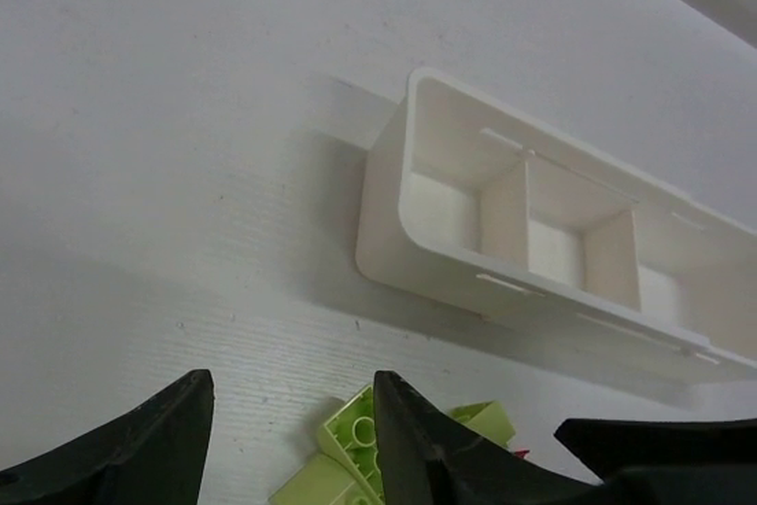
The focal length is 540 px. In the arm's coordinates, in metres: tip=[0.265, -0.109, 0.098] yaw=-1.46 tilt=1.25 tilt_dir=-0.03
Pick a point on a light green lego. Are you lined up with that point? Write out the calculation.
Light green lego: pixel (322, 504)
Going straight down, the gripper lands at: (219, 428)
Offset right in the image ≈ 0.042 m
Offset up in the image ≈ -0.031 m
Image right, in the arm's axes = (cos(yaw), sin(yaw)) = (cos(-1.46), sin(-1.46)) = (0.111, -0.994)
Image up, in the arm's axes = (-sin(yaw), cos(yaw)) = (0.994, 0.111)
Move = offset right × image right + offset up × image up = 0.042 × (0.111, -0.994) + (-0.031) × (0.994, 0.111) = (-0.026, -0.045) m
Goal = tip + move = (0.265, -0.109) + (-0.026, -0.045) = (0.239, -0.154) m
Length of the move = √((-0.026)² + (-0.045)²) = 0.052 m
Lined up (within 0.02 m)? 0.052 ≥ 0.02, so no
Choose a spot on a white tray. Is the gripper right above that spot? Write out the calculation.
White tray: pixel (497, 218)
Going straight down, the gripper lands at: (219, 428)
Offset right in the image ≈ 0.150 m
Offset up in the image ≈ 0.125 m
Image right, in the arm's axes = (cos(yaw), sin(yaw)) = (cos(-1.46), sin(-1.46)) = (0.111, -0.994)
Image up, in the arm's axes = (-sin(yaw), cos(yaw)) = (0.994, 0.111)
Move = offset right × image right + offset up × image up = 0.150 × (0.111, -0.994) + 0.125 × (0.994, 0.111) = (0.141, -0.135) m
Goal = tip + move = (0.265, -0.109) + (0.141, -0.135) = (0.406, -0.244) m
Length of the move = √(0.141² + (-0.135)²) = 0.195 m
Lined up (within 0.02 m)? 0.195 ≥ 0.02, so no
